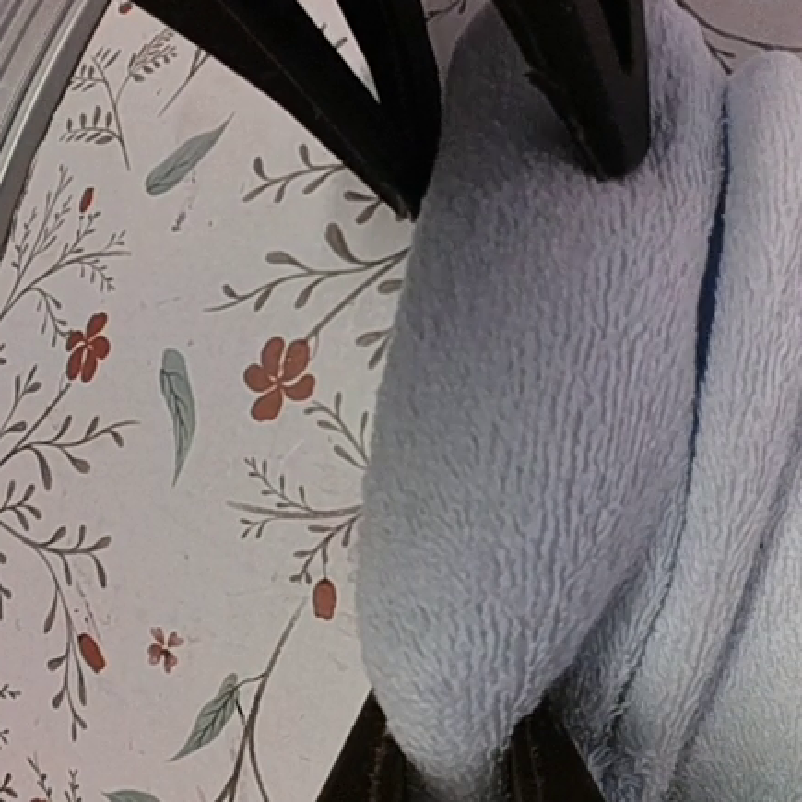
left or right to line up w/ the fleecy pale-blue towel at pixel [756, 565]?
right
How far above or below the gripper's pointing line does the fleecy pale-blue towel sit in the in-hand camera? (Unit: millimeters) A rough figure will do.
up 24 mm
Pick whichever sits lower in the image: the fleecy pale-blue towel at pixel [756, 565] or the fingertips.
the fingertips
